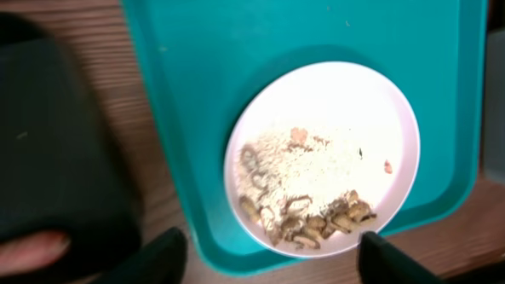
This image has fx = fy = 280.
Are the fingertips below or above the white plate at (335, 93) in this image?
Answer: below
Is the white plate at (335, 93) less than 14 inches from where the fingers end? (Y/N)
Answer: Y
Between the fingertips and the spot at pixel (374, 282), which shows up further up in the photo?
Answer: the fingertips
